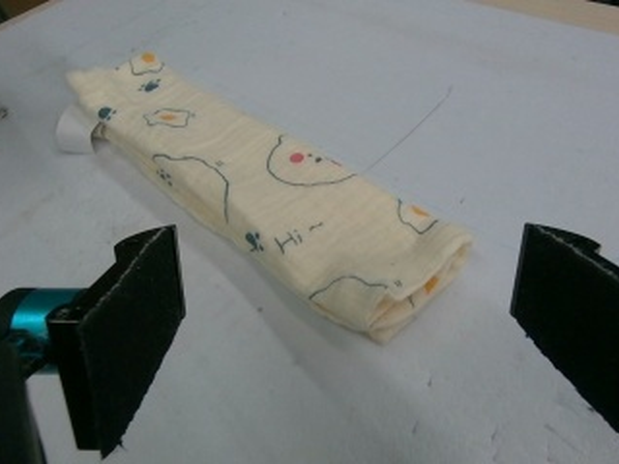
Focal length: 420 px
please estimate depth for the spot at 467,205
Report lengths in millimeters. Digits only.
=> 222
What's the camera depth reading for the spot at 478,426, in millimeters? Digits only.
=> 159
What's the depth to the spot at 146,345, in millimeters? Digits only.
=> 82
how far apart the spot at 467,205 and the spot at 480,178
Report lengths in millimeters. Digits only.
=> 21
What is the distance between the spot at 478,426 and the spot at 207,281, measured point to point, in millimeters? Digits only.
=> 138
How far is the spot at 480,178 from where the picture was taken, in millimeters? Digits only.
=> 232
